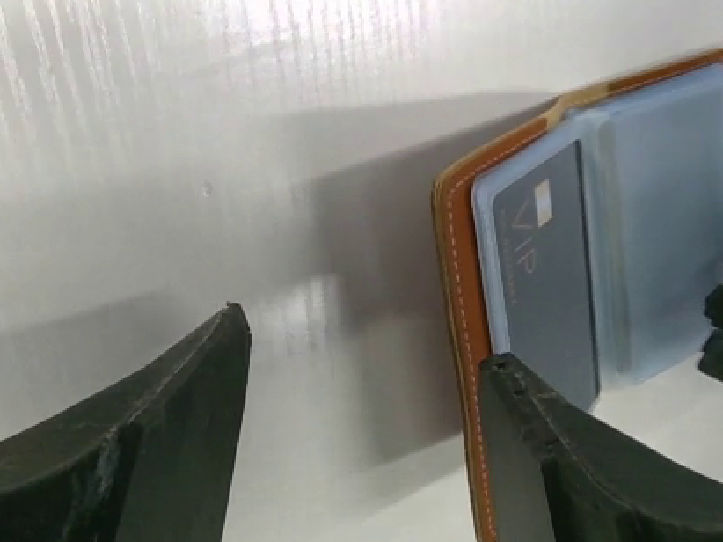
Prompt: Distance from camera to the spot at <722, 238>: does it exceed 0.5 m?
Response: No

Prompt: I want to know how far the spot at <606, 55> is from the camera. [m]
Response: 0.209 m

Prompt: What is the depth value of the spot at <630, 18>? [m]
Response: 0.210 m

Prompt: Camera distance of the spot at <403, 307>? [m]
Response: 0.199 m

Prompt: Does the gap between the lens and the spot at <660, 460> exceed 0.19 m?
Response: No

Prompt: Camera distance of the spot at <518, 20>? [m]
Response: 0.193 m

